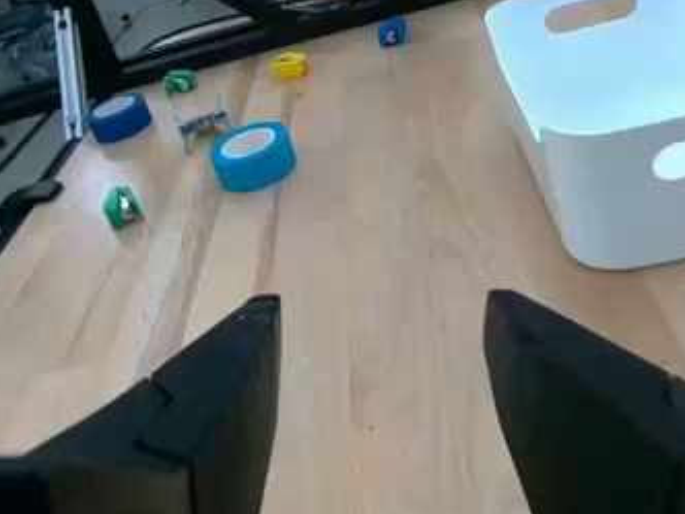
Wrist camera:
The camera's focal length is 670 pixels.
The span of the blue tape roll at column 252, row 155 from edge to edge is 0.051 m.
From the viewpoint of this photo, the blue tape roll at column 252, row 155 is 0.415 m away.
